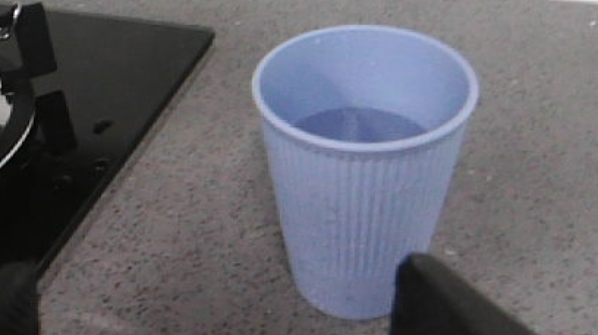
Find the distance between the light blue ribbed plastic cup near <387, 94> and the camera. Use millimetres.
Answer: 308
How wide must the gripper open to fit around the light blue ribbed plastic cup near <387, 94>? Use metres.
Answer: 0.073
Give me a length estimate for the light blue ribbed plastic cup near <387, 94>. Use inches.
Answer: 4.7
